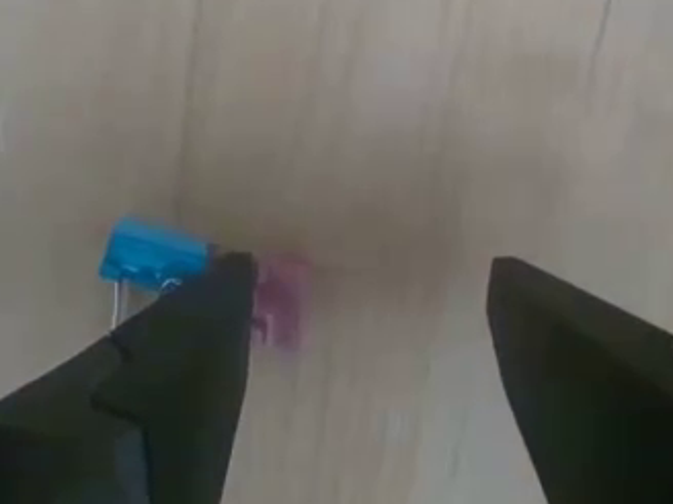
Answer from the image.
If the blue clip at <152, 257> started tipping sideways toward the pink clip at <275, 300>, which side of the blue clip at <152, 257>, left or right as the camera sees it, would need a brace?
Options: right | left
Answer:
right
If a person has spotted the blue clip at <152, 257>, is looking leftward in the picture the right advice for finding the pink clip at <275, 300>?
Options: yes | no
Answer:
no
